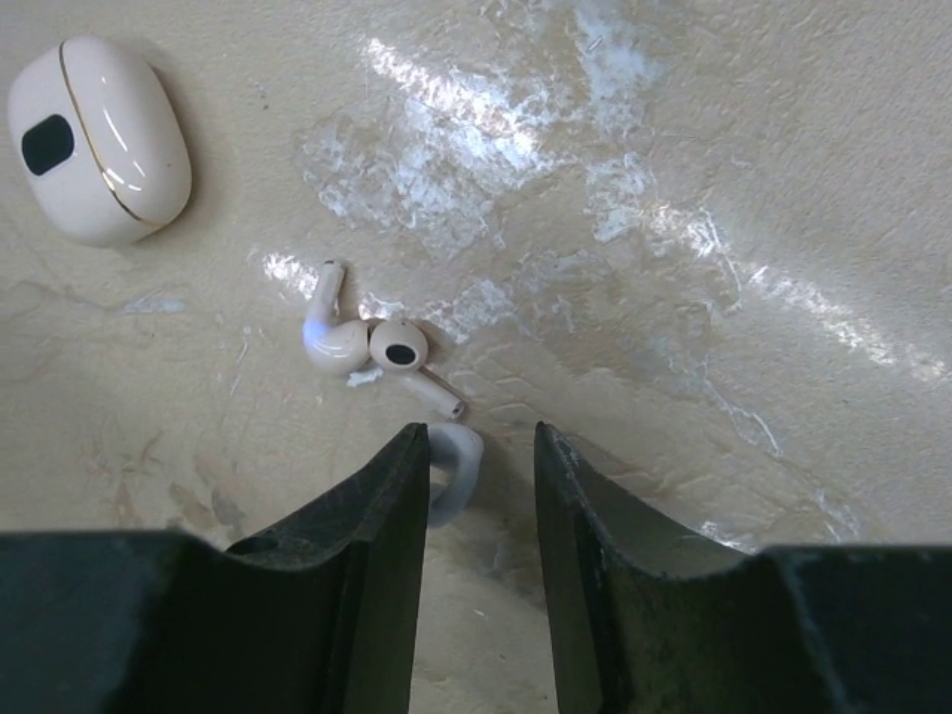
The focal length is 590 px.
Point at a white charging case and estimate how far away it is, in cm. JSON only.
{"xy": [97, 134], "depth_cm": 15.2}
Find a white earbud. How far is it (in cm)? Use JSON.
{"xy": [338, 348], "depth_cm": 15.4}
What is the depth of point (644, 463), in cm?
15.2
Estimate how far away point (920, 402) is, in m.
0.14
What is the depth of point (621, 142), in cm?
14.4
